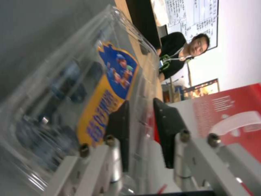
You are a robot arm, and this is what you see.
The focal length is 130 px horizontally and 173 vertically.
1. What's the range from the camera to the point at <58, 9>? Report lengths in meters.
0.159 meters
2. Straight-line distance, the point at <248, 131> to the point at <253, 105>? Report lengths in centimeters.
5.5 centimeters
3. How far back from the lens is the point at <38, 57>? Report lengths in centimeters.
12.5 centimeters
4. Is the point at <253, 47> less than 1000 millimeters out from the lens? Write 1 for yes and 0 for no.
0
